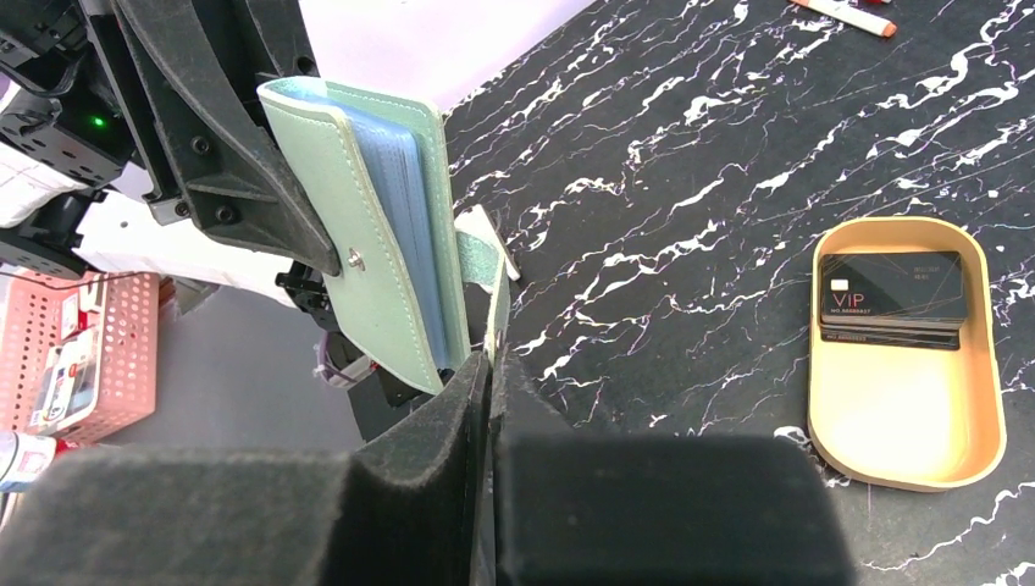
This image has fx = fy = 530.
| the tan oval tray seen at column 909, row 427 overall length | 192 mm |
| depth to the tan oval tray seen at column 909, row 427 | 360 mm |
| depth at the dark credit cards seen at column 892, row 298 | 379 mm |
